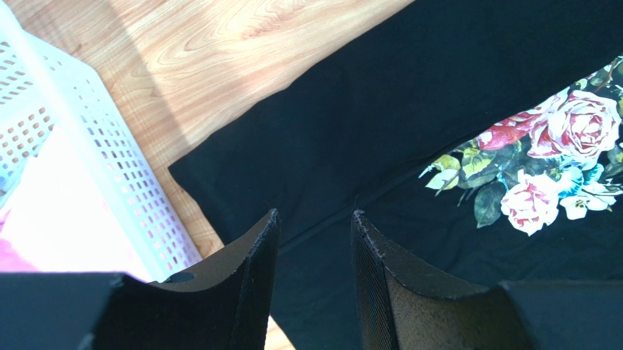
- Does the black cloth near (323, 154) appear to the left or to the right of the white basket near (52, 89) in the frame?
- right
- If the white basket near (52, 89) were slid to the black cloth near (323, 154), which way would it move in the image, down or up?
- down
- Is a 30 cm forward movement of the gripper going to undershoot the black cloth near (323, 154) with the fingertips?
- no
